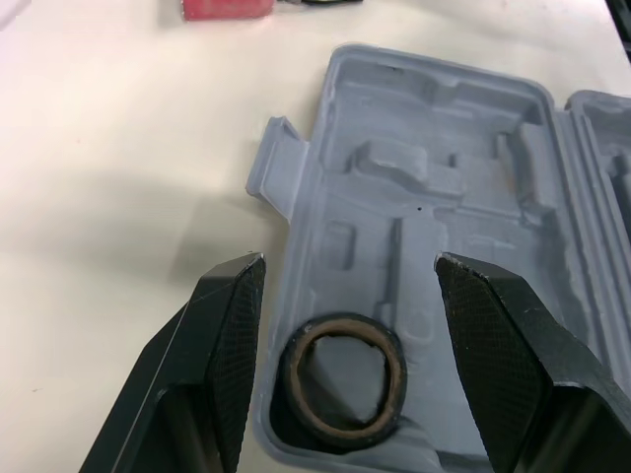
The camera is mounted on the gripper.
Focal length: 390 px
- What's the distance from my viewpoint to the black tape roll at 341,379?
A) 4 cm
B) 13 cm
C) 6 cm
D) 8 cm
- B) 13 cm
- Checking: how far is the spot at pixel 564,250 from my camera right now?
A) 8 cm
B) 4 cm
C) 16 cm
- C) 16 cm
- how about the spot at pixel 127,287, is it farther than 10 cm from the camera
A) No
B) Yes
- B) Yes
